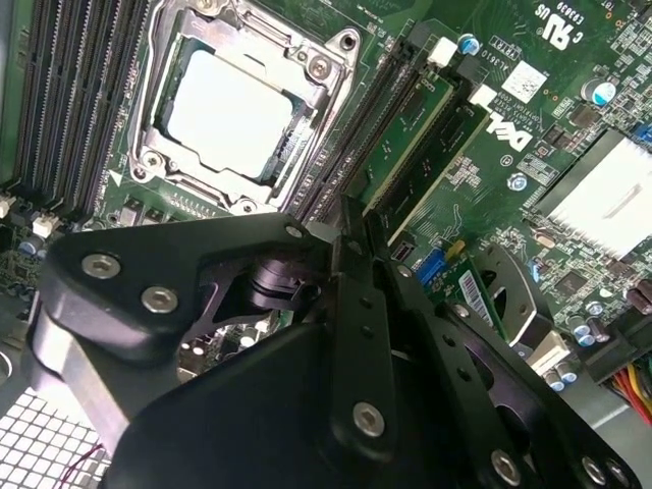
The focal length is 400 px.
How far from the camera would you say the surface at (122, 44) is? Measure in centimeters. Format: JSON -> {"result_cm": 15.5}
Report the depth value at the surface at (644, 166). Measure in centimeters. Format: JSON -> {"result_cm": 16.0}
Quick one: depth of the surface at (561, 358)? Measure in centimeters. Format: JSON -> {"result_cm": 20.9}
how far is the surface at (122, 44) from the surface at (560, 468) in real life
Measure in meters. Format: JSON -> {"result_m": 0.191}
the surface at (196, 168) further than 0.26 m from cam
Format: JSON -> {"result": false}
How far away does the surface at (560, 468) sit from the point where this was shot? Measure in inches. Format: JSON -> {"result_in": 3.1}
